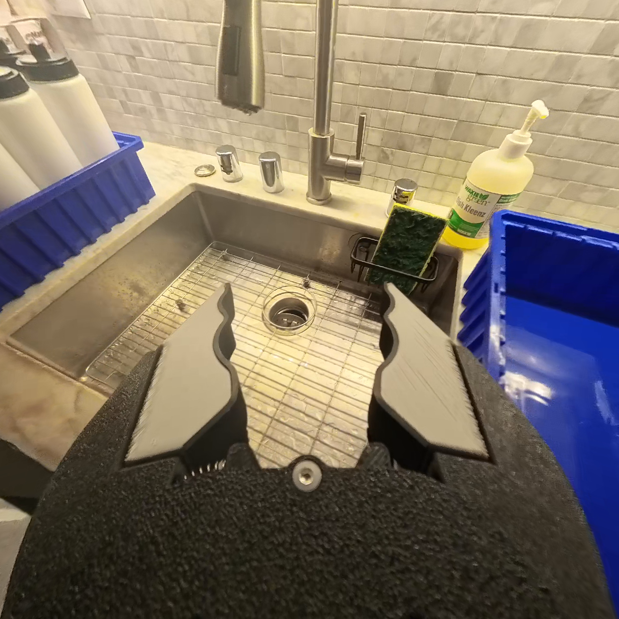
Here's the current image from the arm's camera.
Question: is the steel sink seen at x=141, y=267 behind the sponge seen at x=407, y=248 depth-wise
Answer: Yes

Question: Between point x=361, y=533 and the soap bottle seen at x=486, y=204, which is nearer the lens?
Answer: Point x=361, y=533

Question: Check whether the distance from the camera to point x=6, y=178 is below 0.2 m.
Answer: No

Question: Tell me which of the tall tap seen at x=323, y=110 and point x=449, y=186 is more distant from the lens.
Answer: Point x=449, y=186

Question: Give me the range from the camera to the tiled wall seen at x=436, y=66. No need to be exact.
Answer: ~38 cm

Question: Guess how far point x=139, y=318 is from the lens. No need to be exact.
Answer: ~55 cm

